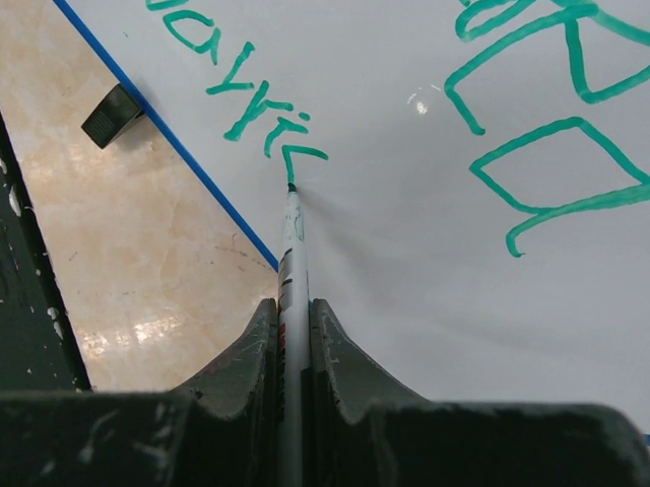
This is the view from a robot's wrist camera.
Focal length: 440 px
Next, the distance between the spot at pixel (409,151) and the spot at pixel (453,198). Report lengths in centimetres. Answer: 2.2
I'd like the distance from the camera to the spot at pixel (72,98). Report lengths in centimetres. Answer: 20.8
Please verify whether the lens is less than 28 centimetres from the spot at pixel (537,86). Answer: Yep.
